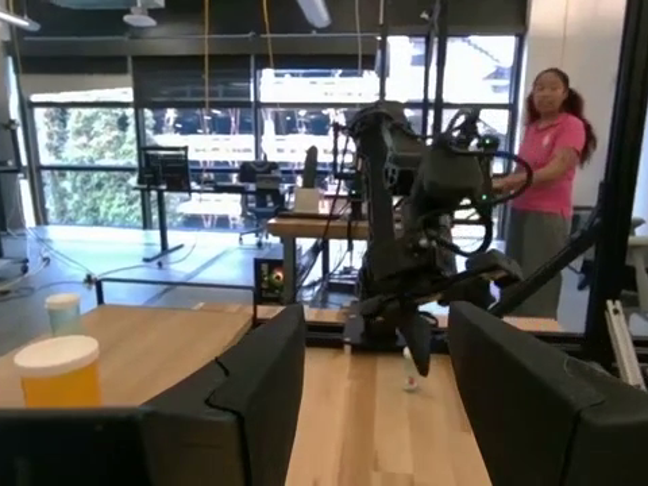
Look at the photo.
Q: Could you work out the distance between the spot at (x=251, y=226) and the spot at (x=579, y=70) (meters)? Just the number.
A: 3.147
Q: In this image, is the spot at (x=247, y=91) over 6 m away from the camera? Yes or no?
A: no
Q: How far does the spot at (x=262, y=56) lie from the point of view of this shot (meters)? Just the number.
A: 4.000
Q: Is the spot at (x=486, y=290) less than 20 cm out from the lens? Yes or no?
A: no
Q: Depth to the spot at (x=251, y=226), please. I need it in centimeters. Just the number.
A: 408.9
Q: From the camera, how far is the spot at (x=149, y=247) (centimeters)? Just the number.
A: 418.7
